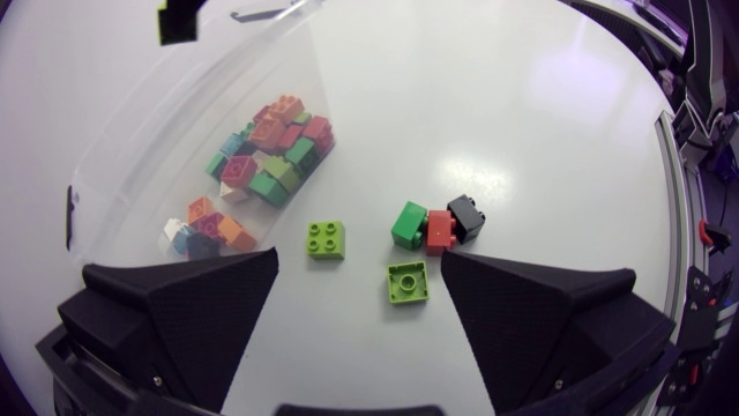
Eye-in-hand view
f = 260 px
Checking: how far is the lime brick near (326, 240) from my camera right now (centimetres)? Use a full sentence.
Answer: The image puts the lime brick near (326, 240) at a depth of 23.0 centimetres.
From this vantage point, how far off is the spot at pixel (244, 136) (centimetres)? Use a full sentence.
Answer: From the viewpoint of this photo, the spot at pixel (244, 136) is 18.9 centimetres away.
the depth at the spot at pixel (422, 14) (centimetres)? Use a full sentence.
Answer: The spot at pixel (422, 14) is at a depth of 46.8 centimetres.
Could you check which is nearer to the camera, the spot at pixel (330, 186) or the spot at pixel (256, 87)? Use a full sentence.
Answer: Of the spot at pixel (330, 186) and the spot at pixel (256, 87), the one in front from the camera's view is the spot at pixel (256, 87).
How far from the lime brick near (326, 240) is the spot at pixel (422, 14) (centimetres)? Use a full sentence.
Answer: The distance from the spot at pixel (422, 14) to the lime brick near (326, 240) is 51.6 centimetres.
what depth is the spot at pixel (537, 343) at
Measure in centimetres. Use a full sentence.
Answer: Measured from the camera, the spot at pixel (537, 343) is 4.4 centimetres away.
